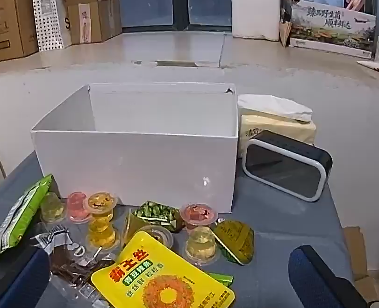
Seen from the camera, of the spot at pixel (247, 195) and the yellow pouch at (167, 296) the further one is the spot at pixel (247, 195).
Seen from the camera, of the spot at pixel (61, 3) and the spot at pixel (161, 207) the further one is the spot at pixel (61, 3).
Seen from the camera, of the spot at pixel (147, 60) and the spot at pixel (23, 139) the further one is the spot at pixel (23, 139).
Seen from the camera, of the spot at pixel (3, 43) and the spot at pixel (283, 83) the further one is the spot at pixel (3, 43).
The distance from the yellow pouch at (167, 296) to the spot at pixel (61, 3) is 0.991 m.
